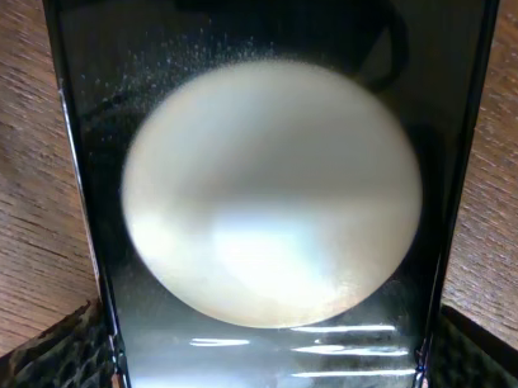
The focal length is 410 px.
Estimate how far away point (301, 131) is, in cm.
6.9
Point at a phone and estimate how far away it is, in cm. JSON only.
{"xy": [377, 14], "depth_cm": 6.4}
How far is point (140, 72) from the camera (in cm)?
6.7
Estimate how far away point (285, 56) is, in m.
0.066
